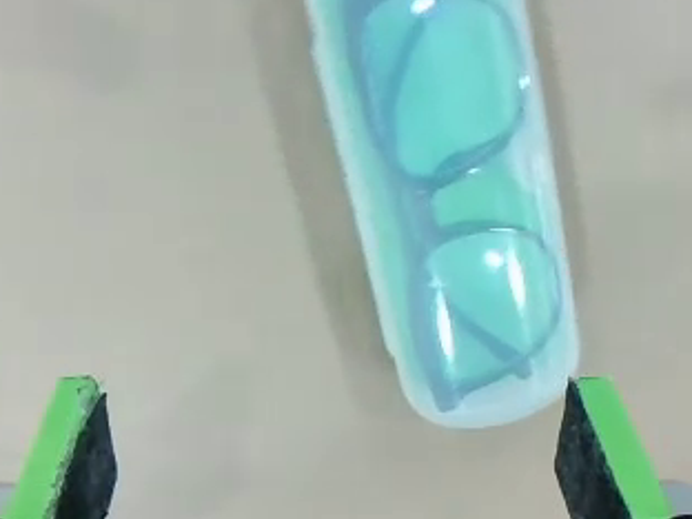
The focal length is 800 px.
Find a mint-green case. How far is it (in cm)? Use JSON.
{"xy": [424, 56], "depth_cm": 22.2}
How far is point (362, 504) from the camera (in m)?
0.295
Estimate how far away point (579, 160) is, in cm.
26.3
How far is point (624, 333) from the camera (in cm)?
28.4
